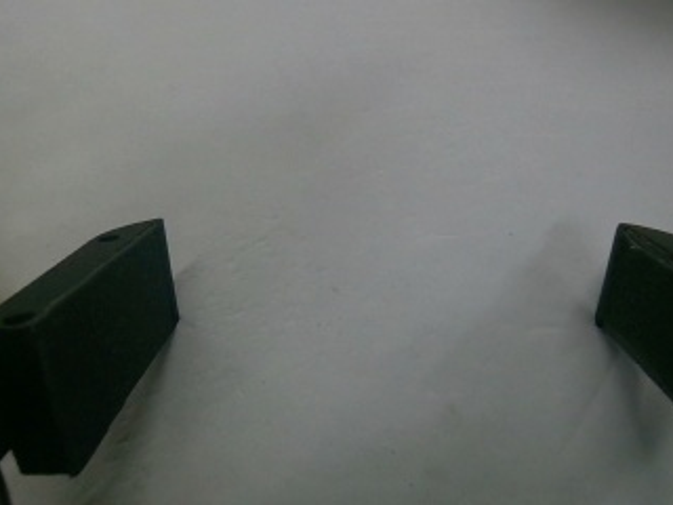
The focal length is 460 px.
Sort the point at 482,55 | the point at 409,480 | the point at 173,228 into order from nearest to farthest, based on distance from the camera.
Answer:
the point at 409,480
the point at 173,228
the point at 482,55

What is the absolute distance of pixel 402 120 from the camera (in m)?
0.120

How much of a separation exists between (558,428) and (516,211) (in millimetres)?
49

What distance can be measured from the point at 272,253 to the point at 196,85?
0.183 ft

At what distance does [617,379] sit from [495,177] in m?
0.053

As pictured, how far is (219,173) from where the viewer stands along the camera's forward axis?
11.4cm

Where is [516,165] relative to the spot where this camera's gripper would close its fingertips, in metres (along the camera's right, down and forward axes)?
(0.031, -0.024, 0.003)

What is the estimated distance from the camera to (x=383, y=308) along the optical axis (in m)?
0.099

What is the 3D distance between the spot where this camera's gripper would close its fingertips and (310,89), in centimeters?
5.3

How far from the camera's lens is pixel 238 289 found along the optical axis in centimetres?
10.2

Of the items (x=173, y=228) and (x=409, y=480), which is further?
(x=173, y=228)

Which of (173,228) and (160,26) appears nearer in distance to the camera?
(173,228)

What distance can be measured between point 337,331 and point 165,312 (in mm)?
35

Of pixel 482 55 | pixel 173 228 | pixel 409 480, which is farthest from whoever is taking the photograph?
pixel 482 55

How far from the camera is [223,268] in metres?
0.104

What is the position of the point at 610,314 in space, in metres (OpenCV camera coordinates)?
(0.054, 0.012, 0.088)

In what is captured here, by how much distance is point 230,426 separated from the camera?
0.090m

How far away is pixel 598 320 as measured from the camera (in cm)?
9.6

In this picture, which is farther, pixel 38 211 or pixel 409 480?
pixel 38 211

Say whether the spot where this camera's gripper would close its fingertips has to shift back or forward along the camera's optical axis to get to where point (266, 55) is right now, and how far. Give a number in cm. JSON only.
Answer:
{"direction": "forward", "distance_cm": 1.9}

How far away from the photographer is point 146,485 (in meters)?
0.086

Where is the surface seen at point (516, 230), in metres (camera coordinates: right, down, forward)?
(0.043, -0.005, 0.106)

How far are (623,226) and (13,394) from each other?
0.318ft

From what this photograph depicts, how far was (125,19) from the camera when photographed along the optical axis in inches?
5.38

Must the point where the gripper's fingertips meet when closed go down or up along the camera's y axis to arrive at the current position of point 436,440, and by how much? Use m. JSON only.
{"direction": "down", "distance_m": 0.035}

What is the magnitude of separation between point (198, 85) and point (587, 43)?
113 millimetres

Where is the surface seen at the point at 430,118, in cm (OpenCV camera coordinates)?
(2.5, -3.5, 12.0)
